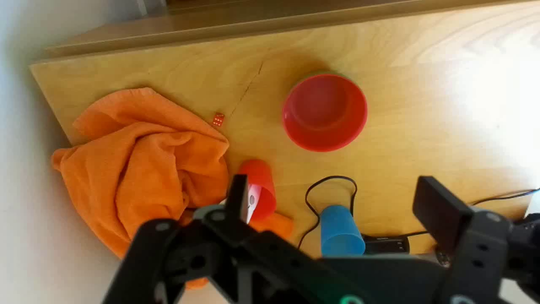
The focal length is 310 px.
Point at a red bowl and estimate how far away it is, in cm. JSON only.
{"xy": [325, 109], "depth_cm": 47.6}
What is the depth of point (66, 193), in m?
0.542
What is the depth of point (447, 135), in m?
0.503
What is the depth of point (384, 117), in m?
0.487
